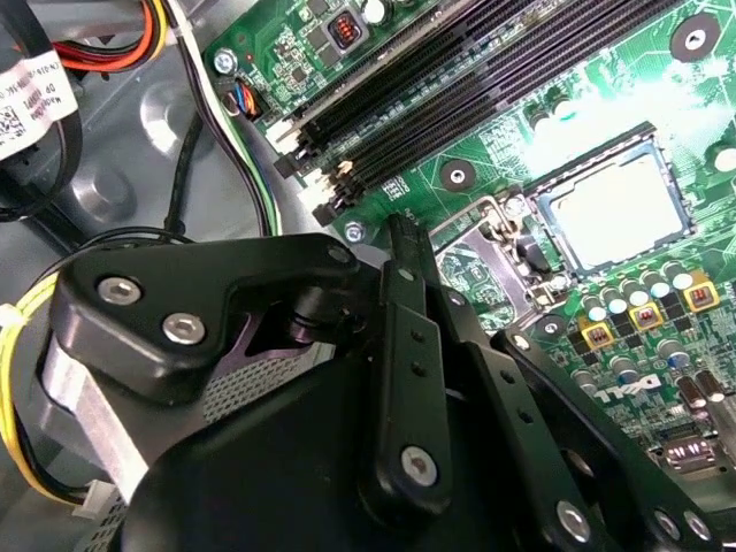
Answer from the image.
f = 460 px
Input: What is the true 3D distance from pixel (198, 350) to pixel (50, 194)?
Output: 0.080 meters
Input: What is the true 3D distance from pixel (125, 445) to pixel (35, 52)?
Output: 0.078 meters
Input: What is the true 3D distance from pixel (490, 129) to pixel (326, 30)?
Output: 0.060 meters
Input: Looking at this photo, is pixel (125, 445) farther from the camera than pixel (326, 30)?
Output: no
Input: How far away does pixel (50, 194) sit from the point where this was shot?
Output: 0.117 meters
Input: How much further from the lens than pixel (406, 384) is pixel (490, 129)?
Output: 0.070 meters
